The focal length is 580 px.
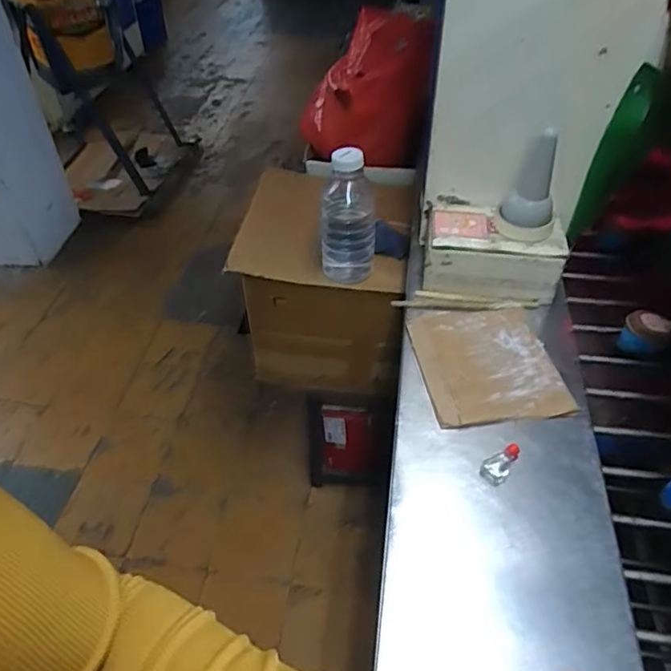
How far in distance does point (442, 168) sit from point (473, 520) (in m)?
0.523

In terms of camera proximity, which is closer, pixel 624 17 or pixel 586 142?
pixel 624 17

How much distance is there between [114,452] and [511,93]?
1431 mm

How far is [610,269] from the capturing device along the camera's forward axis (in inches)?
39.56

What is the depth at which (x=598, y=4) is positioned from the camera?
0.691 m

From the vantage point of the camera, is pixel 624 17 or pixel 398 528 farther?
pixel 624 17

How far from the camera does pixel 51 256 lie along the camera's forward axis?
7.747 ft

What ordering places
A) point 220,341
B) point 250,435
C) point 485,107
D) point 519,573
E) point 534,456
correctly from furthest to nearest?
point 220,341
point 250,435
point 485,107
point 534,456
point 519,573

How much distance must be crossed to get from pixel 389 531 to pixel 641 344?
0.486 m

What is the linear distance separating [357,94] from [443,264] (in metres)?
0.508

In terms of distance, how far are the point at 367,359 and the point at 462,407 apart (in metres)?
0.451

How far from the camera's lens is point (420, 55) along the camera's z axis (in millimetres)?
1189

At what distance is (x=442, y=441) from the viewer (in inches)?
27.31

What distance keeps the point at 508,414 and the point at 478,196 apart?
360mm

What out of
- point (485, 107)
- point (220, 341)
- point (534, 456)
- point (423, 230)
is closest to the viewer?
point (534, 456)

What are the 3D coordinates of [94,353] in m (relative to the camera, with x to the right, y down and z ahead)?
(-0.841, 0.062, 2.033)

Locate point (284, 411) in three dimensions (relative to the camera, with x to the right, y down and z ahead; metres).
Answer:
(-0.149, 0.224, 1.707)

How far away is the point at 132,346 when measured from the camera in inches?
80.16

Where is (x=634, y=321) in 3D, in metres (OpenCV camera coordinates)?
(0.433, -0.020, 0.838)

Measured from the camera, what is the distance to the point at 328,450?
1481 millimetres

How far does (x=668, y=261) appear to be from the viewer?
0.977m

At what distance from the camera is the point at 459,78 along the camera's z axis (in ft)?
2.548

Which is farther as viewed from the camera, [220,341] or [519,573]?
[220,341]
